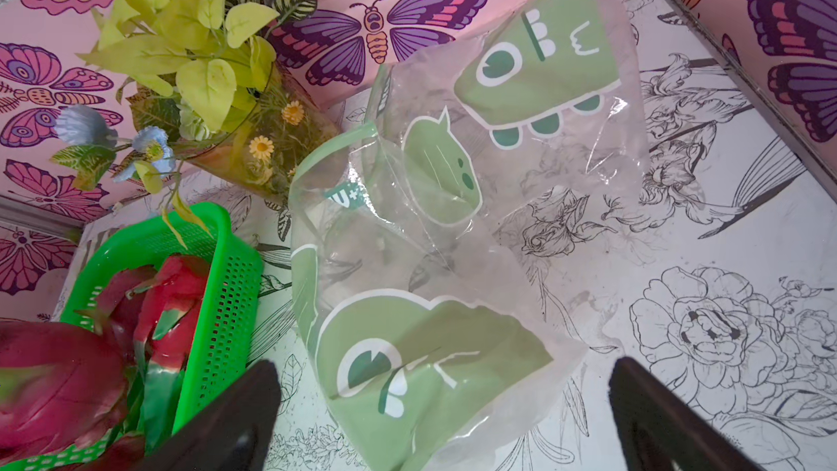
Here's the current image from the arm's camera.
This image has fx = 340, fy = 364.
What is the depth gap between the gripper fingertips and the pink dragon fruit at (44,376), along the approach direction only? about 14.4 cm
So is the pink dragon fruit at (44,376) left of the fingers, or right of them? left
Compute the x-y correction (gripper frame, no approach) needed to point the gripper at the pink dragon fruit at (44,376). 37.2 cm left; 20.1 cm down
